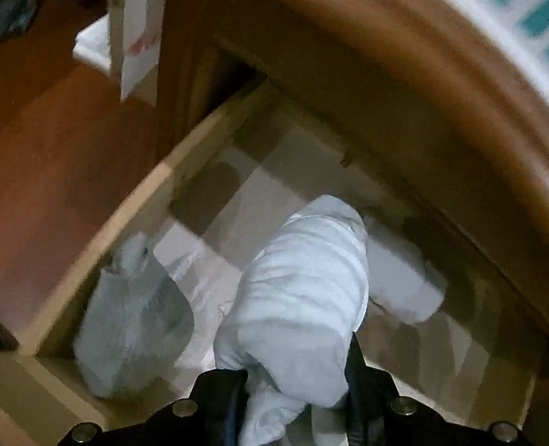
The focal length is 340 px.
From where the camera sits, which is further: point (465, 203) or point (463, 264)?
point (463, 264)

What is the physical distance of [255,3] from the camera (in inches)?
4.87

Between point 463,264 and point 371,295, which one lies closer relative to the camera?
point 371,295

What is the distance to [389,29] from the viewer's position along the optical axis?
80mm

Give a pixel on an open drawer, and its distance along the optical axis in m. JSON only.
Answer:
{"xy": [119, 234], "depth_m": 0.175}

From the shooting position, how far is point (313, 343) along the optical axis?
3.58 inches

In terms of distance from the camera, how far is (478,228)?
0.493 ft

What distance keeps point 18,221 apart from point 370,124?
1.774 feet

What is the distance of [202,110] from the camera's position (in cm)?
22.5

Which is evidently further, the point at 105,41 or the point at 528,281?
the point at 105,41

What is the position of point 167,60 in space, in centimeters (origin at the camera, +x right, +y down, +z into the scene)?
(-6.5, -9.8, 18.3)

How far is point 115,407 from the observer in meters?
0.160

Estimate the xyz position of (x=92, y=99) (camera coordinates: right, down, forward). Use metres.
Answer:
(-0.340, -0.237, 0.549)

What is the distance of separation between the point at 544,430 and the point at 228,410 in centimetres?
44.0

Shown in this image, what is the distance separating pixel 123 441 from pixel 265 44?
15.5 cm

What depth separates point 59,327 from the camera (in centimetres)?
15.4

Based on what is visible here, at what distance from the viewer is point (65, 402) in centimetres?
13.1

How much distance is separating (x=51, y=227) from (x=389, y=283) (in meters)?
0.483

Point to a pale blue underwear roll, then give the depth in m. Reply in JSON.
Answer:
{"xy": [303, 289], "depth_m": 0.105}
